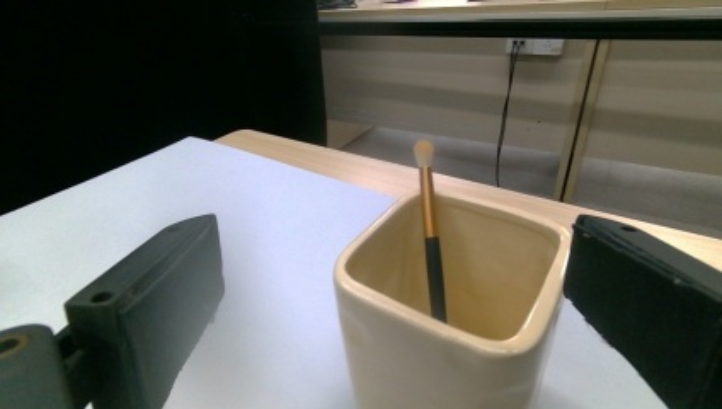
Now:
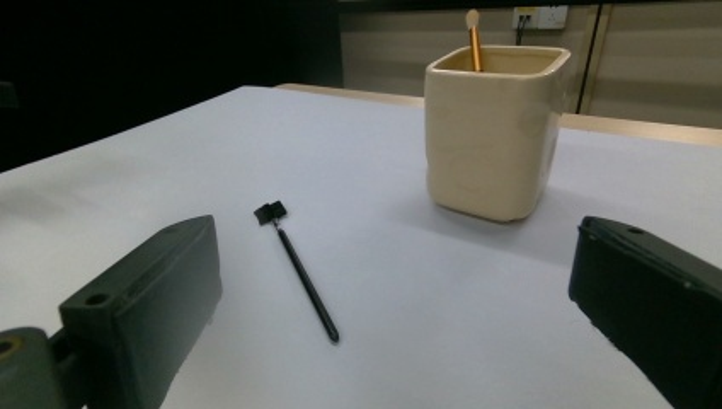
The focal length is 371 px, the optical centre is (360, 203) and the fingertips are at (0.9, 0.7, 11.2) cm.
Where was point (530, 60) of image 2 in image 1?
[509, 228]
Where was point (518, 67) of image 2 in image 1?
[492, 237]
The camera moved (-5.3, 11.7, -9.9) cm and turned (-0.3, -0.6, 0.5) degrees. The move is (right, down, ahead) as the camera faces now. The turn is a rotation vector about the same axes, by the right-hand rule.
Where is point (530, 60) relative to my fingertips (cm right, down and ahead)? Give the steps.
Match in image 1: (509, 228)
Lens distortion: small
Without the rotation = (509, 228) rotated by (0.3, 0.6, -0.5) degrees = (514, 225)
Parallax in y = 225 - 60 = 165 px
Pixels from centre = 225 - 203 = 22 px
Depth = (focal length * move down - pixels from centre * move ahead) / parallax = (371 * 11.7 - 22 * (-9.9)) / 165 = (4340.7 - (-217.8)) / 165 = 4558.5 / 165 = 27.6 cm
Right of the camera ≈ 12.8 cm
Down from the camera ≈ -10.7 cm
From the fingertips = (right, down, depth) - fingertips = (12.8, -10.7, 27.6) - (0.9, 0.7, 11.2) = (11.9, -11.4, 16.4) cm
Would the fingertips close on that exact spot? no
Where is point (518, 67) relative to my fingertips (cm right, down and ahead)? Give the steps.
Match in image 1: (492, 237)
Lens distortion: small
Without the rotation = (492, 237) rotated by (0.3, 0.6, -0.5) degrees = (497, 234)
Parallax in y = 234 - 67 = 167 px
Pixels from centre = 234 - 203 = 31 px
Depth = (focal length * move down - pixels from centre * move ahead) / parallax = (371 * 11.7 - 31 * (-9.9)) / 167 = (4340.7 - (-306.9)) / 167 = 4647.6 / 167 = 27.8 cm
Right of the camera = (x - centre x) * depth / focal length = (518 - 360) * 27.8 / 371 = 11.8 cm
Down from the camera = (y - centre y) * depth / focal length = (67 - 203) * 27.8 / 371 = -10.2 cm
From the fingertips = (right, down, depth) - fingertips = (11.8, -10.2, 27.8) - (0.9, 0.7, 11.2) = (10.9, -10.9, 16.6) cm
Would the fingertips close on that exact spot? no
